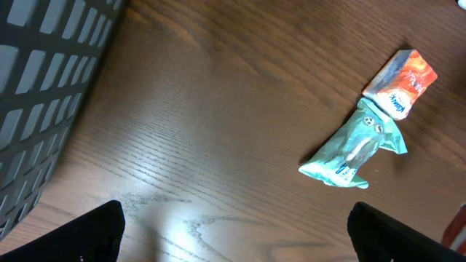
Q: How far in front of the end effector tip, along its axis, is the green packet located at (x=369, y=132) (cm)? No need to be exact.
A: About 18 cm
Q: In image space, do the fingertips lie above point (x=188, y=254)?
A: Yes
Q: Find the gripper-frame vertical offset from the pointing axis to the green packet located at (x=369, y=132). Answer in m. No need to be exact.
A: Down by 0.05 m
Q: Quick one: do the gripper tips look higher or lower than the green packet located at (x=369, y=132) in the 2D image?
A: Lower
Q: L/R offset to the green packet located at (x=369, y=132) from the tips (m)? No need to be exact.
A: Right by 0.16 m
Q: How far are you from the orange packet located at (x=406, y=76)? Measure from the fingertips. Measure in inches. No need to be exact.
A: About 12 in
